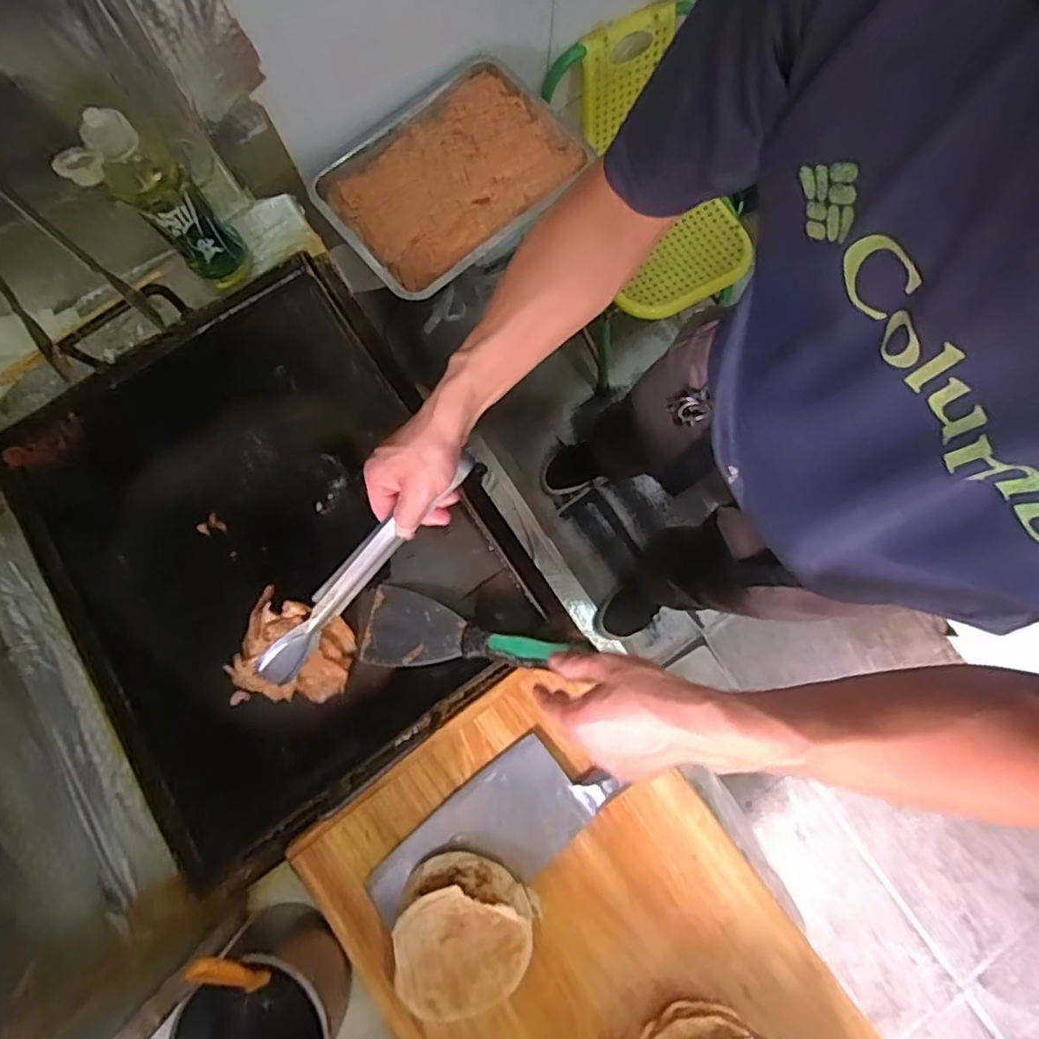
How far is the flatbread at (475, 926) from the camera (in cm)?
48.9
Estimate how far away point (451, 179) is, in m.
0.80
